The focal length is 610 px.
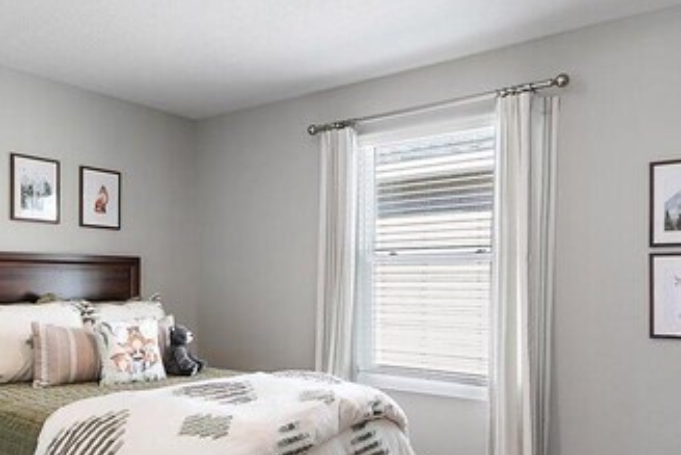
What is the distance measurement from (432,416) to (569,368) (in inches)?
31.4

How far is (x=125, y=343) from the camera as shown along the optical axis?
2.95 meters

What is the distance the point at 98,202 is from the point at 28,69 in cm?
89

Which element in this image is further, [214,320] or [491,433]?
[214,320]

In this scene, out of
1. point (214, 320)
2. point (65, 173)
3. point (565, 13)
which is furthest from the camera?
point (214, 320)

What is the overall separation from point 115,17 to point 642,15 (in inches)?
94.8

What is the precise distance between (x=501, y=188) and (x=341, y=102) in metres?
1.21

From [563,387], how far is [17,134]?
10.7 ft

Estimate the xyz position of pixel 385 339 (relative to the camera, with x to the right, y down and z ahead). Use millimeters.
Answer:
(257, 692, 3742)

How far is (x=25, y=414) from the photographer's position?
2.26 metres

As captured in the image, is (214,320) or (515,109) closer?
(515,109)

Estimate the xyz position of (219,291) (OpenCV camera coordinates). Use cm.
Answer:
(-91, 48, 441)

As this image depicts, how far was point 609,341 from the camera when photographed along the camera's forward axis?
3006 mm

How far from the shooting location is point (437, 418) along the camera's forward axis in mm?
3456

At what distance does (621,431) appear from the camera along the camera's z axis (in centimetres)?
294

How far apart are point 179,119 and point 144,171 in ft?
1.84

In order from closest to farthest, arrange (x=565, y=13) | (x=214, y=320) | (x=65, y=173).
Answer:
(x=565, y=13) < (x=65, y=173) < (x=214, y=320)

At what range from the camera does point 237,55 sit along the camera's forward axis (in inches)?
132

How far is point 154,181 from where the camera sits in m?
4.29

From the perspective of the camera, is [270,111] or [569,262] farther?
[270,111]

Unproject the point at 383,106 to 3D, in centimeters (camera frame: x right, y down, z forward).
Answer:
(23, -71, 377)

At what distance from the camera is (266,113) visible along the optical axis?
14.0 ft

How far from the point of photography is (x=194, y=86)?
151 inches
